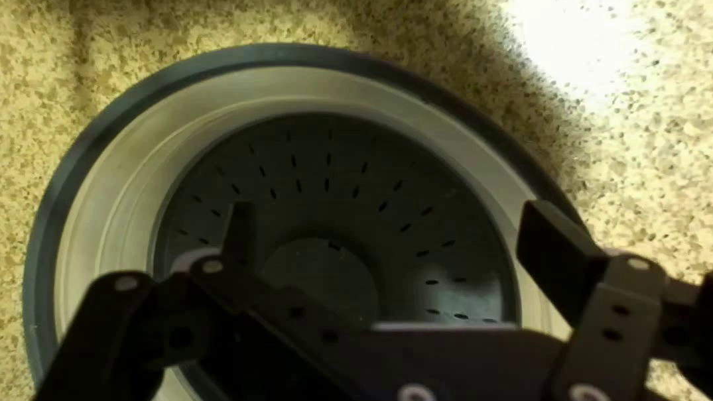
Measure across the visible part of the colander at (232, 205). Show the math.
Actual span ≈ 23.2 cm
Endpoints: (35, 222), (549, 178)
Span in the image = √((549 − 35)² + (222 − 178)²) = 516 px
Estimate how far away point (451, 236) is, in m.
0.251
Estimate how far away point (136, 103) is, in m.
0.219
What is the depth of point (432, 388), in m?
0.072
